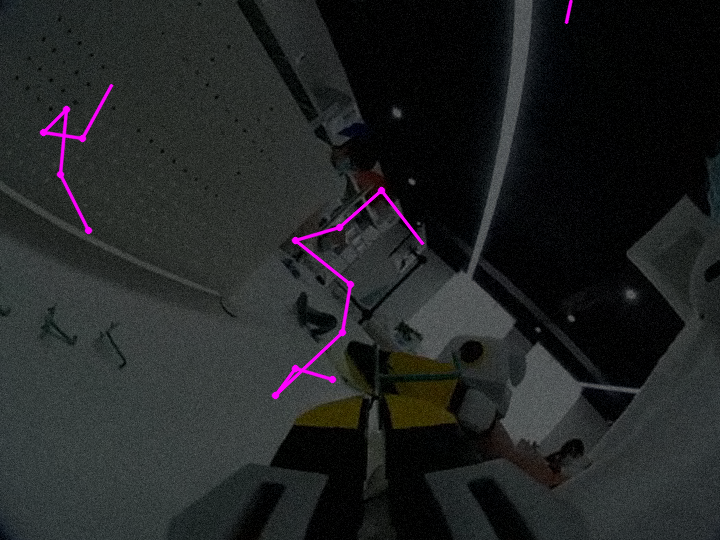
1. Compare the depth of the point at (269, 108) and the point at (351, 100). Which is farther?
Looks like the point at (351, 100).
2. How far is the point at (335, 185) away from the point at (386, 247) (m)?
5.29 metres
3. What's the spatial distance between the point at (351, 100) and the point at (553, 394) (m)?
Best guess: 6.08 metres.
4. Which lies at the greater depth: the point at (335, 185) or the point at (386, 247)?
Farther: the point at (386, 247)
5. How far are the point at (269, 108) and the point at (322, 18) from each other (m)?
Just about 3.11 metres.
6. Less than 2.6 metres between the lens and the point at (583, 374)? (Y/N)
N.
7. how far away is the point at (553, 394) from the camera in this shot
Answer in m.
4.44 metres.
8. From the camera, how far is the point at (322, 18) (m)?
Close to 2.24 metres.
